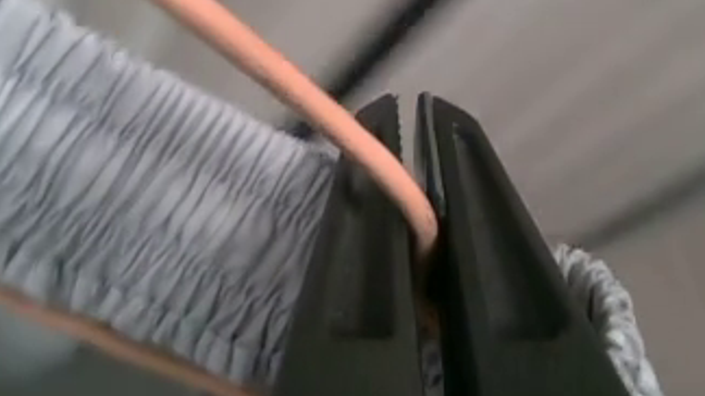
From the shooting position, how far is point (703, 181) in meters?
1.314

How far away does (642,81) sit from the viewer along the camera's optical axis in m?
1.178

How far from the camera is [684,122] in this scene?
4.136ft

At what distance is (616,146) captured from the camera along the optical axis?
1.317 metres

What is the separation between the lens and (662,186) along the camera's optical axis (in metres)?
1.387

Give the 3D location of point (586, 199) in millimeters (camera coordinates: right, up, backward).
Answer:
(482, 0, -1449)

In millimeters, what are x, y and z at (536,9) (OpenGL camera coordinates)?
(280, 288, -1047)

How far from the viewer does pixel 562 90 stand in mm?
1194

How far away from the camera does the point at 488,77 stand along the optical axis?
3.803ft

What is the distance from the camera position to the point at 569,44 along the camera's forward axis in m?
1.104

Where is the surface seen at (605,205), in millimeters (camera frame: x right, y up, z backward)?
(529, -14, -1466)

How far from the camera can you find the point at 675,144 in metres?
1.305

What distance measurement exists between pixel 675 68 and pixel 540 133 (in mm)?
255
